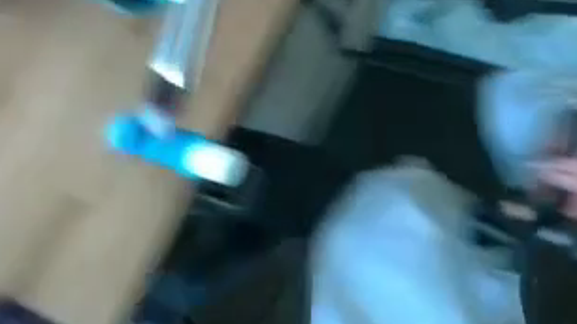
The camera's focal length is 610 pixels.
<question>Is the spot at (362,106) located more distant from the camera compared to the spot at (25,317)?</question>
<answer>yep</answer>
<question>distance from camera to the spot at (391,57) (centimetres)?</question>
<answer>251</answer>
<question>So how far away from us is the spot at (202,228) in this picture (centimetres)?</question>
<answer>59</answer>
